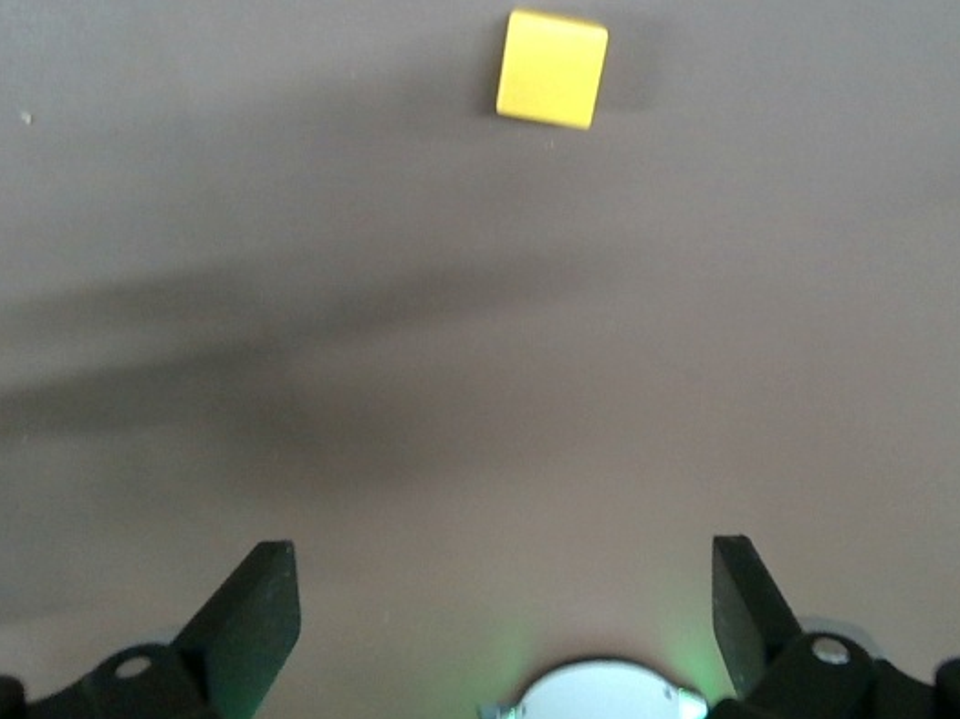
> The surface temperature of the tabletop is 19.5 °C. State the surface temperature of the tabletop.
19.5 °C
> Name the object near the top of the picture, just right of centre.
A yellow block
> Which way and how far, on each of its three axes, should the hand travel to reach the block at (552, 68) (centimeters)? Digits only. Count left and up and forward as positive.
-1.3, +15.2, +22.3
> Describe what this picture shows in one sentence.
A yellow block sits on a plain grey-brown surface, with two dark gripper fingers and part of a rounded white object at the bottom edge.
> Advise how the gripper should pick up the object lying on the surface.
Line the fingers up with two opposite flat sides and close them gently.
